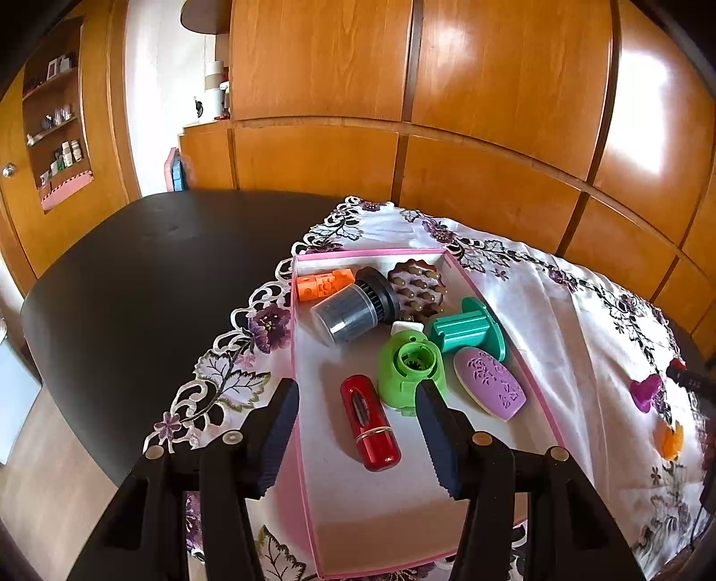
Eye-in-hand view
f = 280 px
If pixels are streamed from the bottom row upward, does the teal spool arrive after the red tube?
yes
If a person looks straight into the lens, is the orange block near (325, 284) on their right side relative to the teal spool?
yes
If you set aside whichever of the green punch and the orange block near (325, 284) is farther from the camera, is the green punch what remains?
yes
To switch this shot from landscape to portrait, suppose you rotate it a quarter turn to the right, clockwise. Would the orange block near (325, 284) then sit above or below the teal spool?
above
